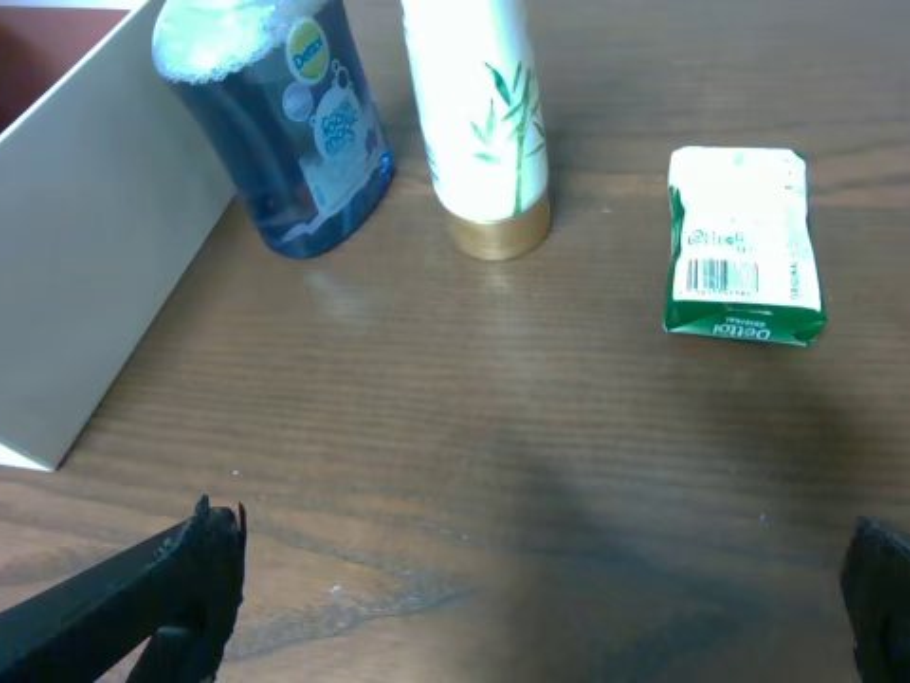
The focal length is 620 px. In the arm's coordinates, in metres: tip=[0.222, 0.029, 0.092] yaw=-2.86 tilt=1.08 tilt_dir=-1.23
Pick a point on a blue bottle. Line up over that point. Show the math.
Blue bottle: pixel (256, 59)
Going straight down, the gripper lands at: (576, 674)
Gap right in the picture ≈ -0.103 m
Gap up in the picture ≈ 0.178 m
Picture right, in the arm's axes = (cos(yaw), sin(yaw)) = (cos(-2.86), sin(-2.86)) = (-0.961, -0.278)
Picture up, in the arm's axes = (-sin(yaw), cos(yaw)) = (0.278, -0.961)
Move = gap right * picture right + gap up * picture up = -0.103 * (-0.961, -0.278) + 0.178 * (0.278, -0.961) = (0.148, -0.142) m
Target = tip + move = (0.222, 0.029) + (0.148, -0.142) = (0.370, -0.113) m
Length of the move = sqrt(0.148^2 + (-0.142)^2) = 0.205 m
Already lined up (within 0.02 m)? 0.205 >= 0.02, so no
